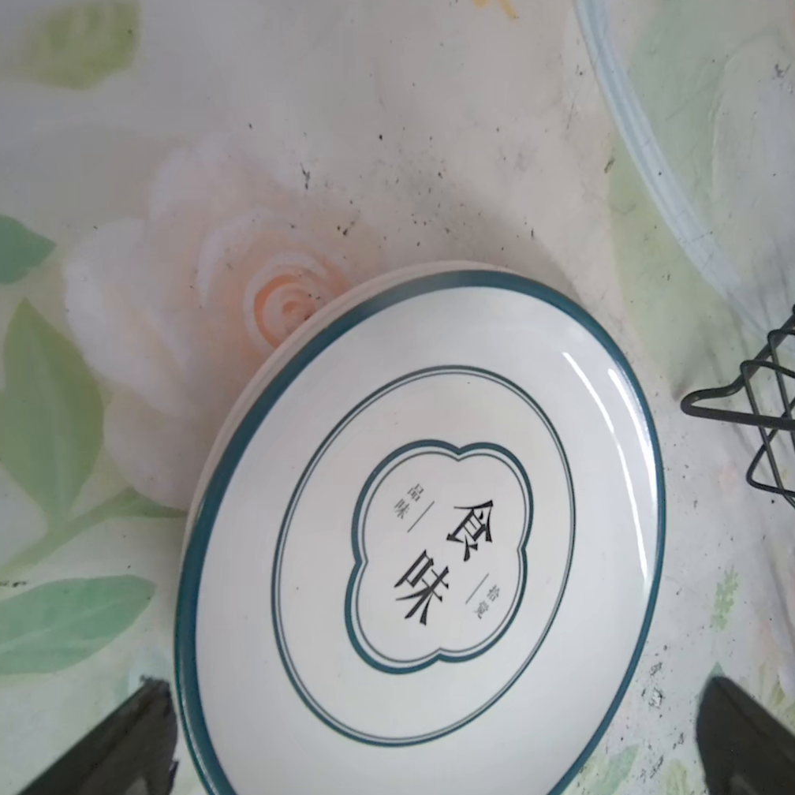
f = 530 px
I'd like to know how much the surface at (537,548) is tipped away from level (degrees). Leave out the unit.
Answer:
7
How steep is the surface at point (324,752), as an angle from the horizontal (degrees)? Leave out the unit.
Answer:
29
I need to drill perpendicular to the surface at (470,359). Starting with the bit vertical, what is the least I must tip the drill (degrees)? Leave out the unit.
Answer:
23
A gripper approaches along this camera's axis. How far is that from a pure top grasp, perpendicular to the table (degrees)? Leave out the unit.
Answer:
27
